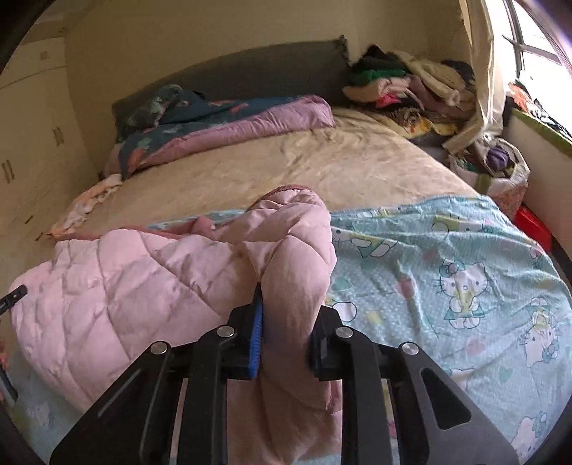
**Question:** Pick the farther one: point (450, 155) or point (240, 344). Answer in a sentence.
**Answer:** Point (450, 155), it's more distant.

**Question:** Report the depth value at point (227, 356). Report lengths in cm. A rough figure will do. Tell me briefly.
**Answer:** About 6 cm.

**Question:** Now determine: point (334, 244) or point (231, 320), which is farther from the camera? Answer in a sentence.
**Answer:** Point (334, 244) is further away.

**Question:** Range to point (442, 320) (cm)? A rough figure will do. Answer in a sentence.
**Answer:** I'd say 19 cm.

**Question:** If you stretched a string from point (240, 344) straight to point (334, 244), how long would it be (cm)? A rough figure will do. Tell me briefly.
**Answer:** About 26 cm apart.

